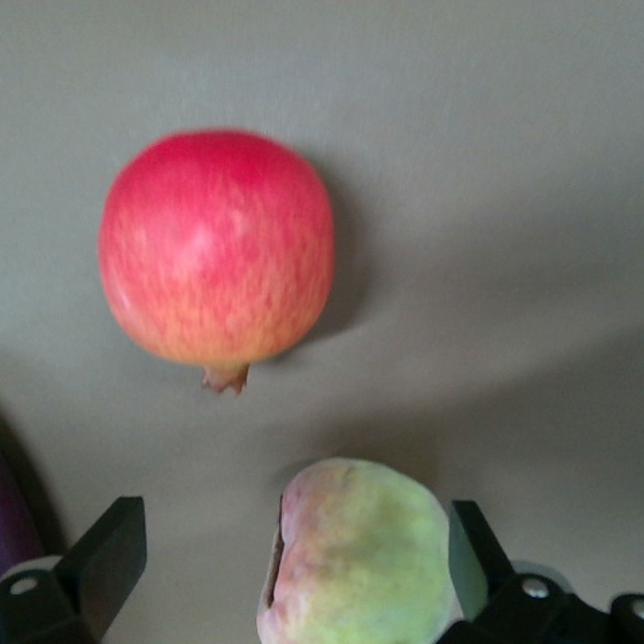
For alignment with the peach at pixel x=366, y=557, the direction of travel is right.
